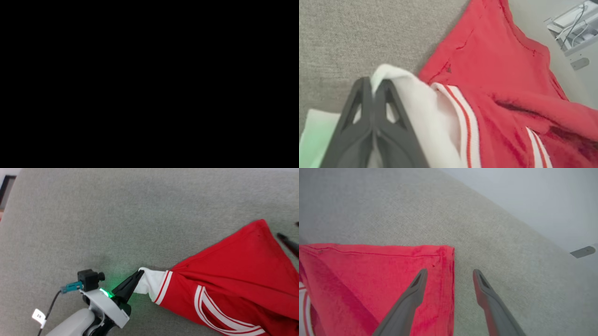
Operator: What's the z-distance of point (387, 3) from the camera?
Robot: About 18.3 centimeters.
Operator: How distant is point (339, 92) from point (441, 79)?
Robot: About 7.7 centimeters.
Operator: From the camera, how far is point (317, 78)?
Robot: About 12.0 centimeters.
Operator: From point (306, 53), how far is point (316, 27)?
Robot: About 1.8 centimeters.
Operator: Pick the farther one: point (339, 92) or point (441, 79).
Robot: Point (441, 79).
